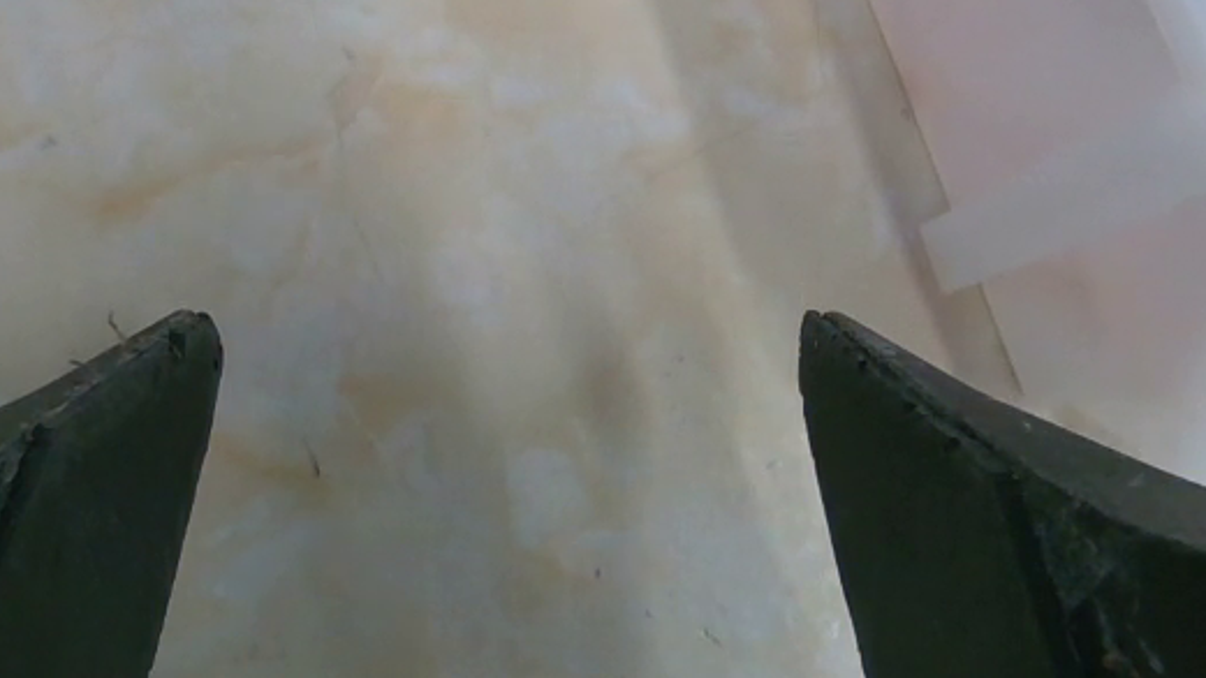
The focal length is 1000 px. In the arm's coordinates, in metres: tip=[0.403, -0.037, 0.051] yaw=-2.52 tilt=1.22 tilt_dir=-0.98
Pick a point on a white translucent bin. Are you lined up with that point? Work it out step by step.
White translucent bin: at (1153, 223)
Spot straight below the gripper: (489, 383)
Offset right in the picture ~ 0.094 m
Offset up in the picture ~ 0.014 m
Picture right, in the arm's axes = (cos(yaw), sin(yaw)) = (cos(-2.52), sin(-2.52)) = (-0.813, -0.582)
Picture up, in the arm's axes = (-sin(yaw), cos(yaw)) = (0.582, -0.813)
Move = offset right * picture right + offset up * picture up = 0.094 * (-0.813, -0.582) + 0.014 * (0.582, -0.813) = (-0.068, -0.066) m
Target = tip + move = (0.403, -0.037) + (-0.068, -0.066) = (0.335, -0.103) m
Length of the move = sqrt((-0.068)**2 + (-0.066)**2) = 0.095 m
Lined up (within 0.02 m)? 0.095 >= 0.02, so no
